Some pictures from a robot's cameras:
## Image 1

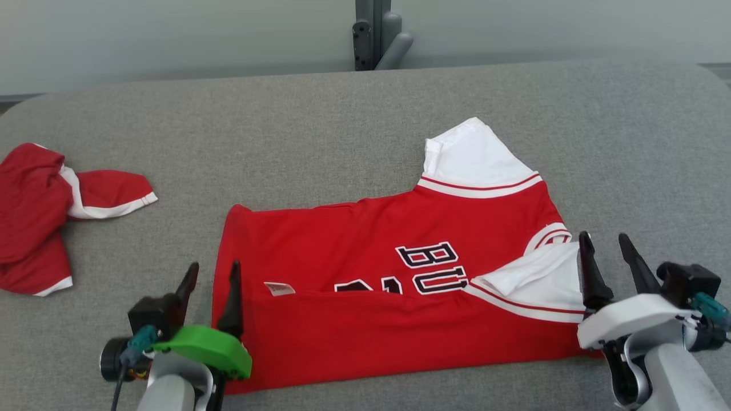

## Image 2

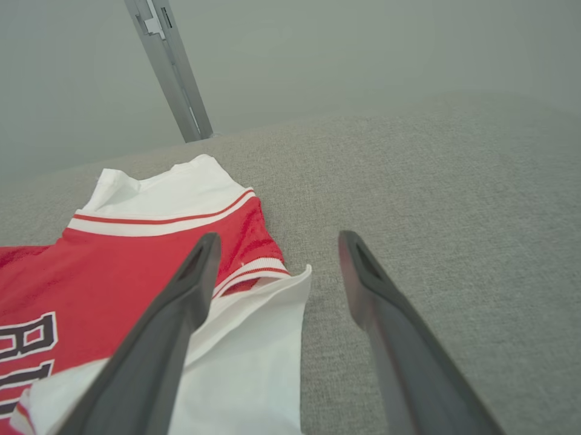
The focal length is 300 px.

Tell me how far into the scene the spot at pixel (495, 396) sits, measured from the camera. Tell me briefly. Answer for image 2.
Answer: That's 13.0 cm.
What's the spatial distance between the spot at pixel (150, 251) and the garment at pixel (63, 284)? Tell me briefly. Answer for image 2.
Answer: About 6.4 cm.
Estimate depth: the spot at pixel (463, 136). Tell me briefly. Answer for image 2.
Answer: It's 28.2 cm away.
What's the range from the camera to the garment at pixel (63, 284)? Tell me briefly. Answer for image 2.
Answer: Looks like 19.5 cm.
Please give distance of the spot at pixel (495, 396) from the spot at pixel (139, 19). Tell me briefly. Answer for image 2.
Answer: roughly 66.7 cm
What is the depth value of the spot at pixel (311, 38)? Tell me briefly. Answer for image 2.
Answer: It's 54.8 cm away.
